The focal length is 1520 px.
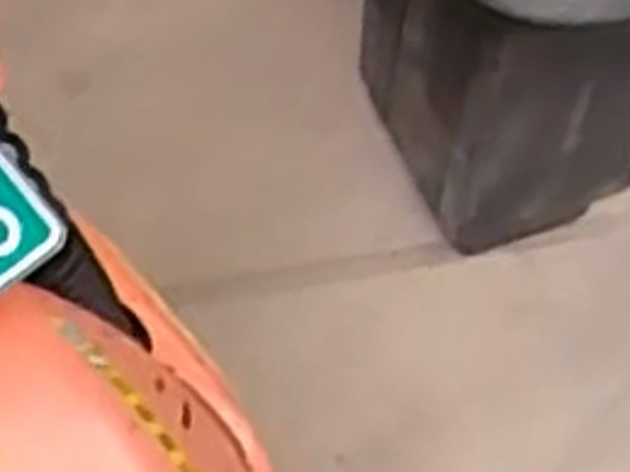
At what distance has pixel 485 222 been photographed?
1.15 meters

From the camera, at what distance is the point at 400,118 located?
3.867 ft

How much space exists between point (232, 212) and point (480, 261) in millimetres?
200

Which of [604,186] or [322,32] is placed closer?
[604,186]

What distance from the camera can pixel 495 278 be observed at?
1.17 m

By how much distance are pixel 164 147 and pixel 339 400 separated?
0.29 m

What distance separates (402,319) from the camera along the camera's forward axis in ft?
3.77

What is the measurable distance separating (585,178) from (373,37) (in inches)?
7.52

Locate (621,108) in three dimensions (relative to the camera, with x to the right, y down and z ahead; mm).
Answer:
(215, -90, 1084)

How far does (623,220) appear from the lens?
118.8 cm

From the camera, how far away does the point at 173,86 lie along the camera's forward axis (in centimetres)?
130.4

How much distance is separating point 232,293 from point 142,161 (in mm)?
161

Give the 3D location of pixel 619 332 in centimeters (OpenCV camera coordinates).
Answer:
(22.1, 7.0, 113.0)

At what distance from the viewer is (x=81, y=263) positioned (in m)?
0.79

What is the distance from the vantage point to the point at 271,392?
111.2cm

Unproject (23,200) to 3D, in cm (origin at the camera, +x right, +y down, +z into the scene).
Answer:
(-11.3, -1.4, 58.4)

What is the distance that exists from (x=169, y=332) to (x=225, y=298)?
0.33 meters

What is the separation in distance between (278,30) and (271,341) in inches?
11.90

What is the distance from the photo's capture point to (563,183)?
1139mm
